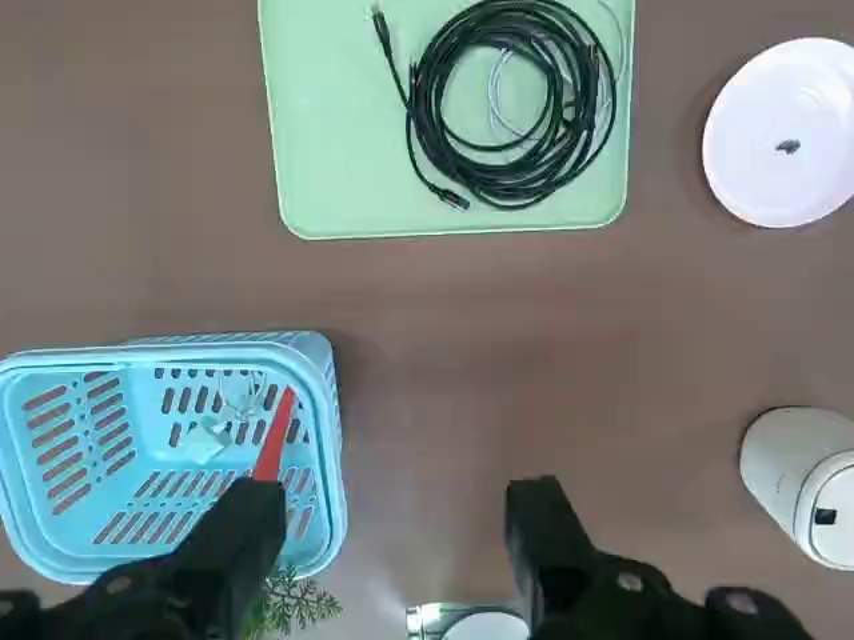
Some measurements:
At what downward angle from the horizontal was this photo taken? Approx. 76°
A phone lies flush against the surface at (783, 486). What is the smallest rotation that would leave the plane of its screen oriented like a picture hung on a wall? Approx. 7°
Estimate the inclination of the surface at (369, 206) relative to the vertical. Approx. 89°
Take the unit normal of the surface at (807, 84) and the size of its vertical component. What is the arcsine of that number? Approx. 84°
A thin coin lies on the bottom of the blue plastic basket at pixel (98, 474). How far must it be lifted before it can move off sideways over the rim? Approx. 17.5 centimeters
